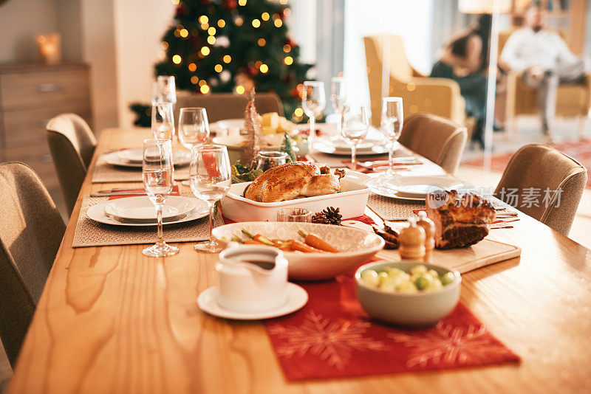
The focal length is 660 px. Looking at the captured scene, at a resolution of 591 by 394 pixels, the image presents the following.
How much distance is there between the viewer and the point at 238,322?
94 cm

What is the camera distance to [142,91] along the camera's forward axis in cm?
534

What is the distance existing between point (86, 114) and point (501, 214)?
428 cm

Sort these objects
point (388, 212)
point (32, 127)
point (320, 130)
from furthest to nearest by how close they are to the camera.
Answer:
1. point (32, 127)
2. point (320, 130)
3. point (388, 212)

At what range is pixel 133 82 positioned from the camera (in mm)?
5293

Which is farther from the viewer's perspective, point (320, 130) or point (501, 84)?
point (501, 84)

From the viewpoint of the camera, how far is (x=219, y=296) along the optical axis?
986mm

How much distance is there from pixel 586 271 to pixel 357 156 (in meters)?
1.21

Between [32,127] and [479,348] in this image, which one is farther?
[32,127]

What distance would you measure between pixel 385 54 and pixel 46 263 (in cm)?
467

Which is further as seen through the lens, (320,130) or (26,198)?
(320,130)

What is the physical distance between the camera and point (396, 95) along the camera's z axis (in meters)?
5.73

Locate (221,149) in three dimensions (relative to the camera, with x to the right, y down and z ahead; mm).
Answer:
(-138, -90, 1243)

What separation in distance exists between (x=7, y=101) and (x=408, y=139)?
3.11m

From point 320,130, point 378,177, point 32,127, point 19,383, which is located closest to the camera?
point 19,383

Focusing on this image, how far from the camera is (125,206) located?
5.10 feet

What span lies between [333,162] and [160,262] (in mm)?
1061

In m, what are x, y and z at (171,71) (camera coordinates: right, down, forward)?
(-0.88, -0.89, 4.69)

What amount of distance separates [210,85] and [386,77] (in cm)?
179

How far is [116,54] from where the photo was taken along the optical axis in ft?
16.9

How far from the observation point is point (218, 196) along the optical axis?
1.26 metres

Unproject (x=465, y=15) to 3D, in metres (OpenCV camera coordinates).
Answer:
(1.40, -1.49, 5.43)

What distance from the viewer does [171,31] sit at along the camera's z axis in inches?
185
